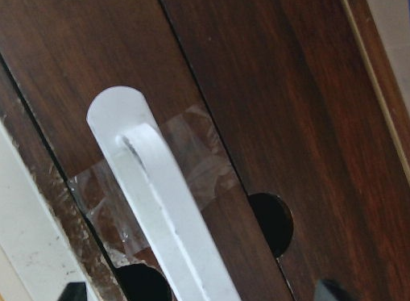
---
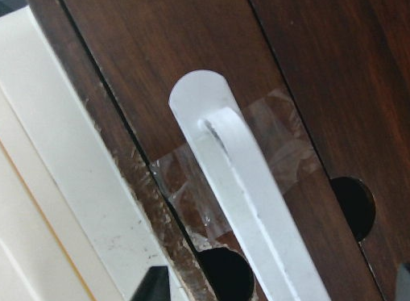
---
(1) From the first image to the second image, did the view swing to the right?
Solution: no
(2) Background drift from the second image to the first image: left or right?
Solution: left
